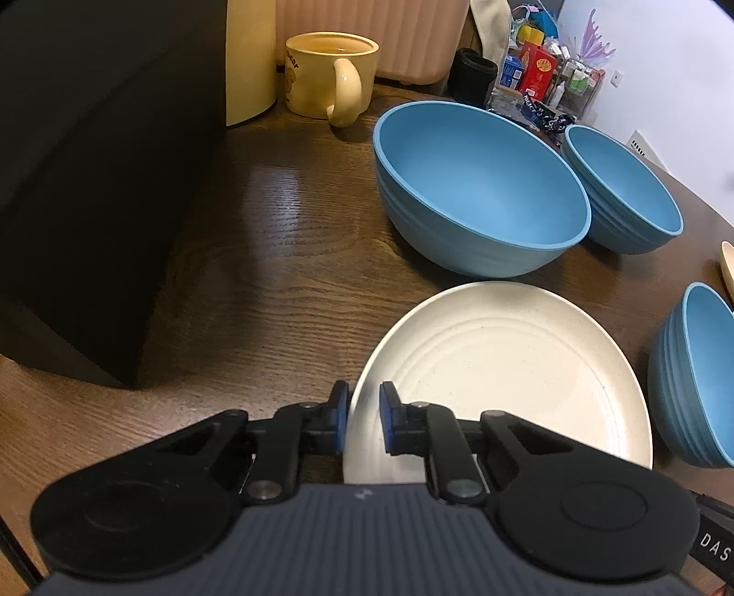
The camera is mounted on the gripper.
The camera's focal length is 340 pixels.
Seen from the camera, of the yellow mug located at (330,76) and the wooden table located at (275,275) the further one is the yellow mug.
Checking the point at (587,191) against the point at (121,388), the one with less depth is the point at (121,388).
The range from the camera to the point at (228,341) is 19 cm.
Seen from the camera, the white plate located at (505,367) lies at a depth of 19 cm.
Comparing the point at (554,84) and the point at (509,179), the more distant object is the point at (554,84).
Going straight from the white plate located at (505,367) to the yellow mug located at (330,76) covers 29 cm.
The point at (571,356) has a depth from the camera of 20 cm.
